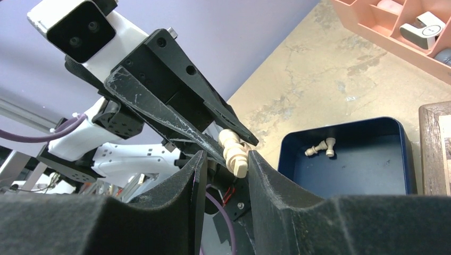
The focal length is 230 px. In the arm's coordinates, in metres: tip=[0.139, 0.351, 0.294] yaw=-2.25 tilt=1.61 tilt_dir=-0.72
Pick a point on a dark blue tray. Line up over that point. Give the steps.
Dark blue tray: at (368, 169)
Where the gripper would land: (229, 156)
Gap right in the picture: about 0.039 m
Gap up in the picture: about 0.102 m, ignoring height (the point only appears below the landing spot because of the viewpoint)
Picture right, in the arm's axes = (cos(yaw), sin(yaw)) = (cos(-2.25), sin(-2.25)) = (-0.628, -0.778)
Picture up, in the arm's axes = (-sin(yaw), cos(yaw)) = (0.778, -0.628)
Move = gap right * picture right + gap up * picture up = 0.039 * (-0.628, -0.778) + 0.102 * (0.778, -0.628) = (0.055, -0.094) m
New position = tip + move = (0.139, 0.351) + (0.055, -0.094) = (0.194, 0.257) m
Distance to move = sqrt(0.055^2 + (-0.094)^2) = 0.109 m
Lined up before the move (within 0.02 m)? 0.109 >= 0.02, so no
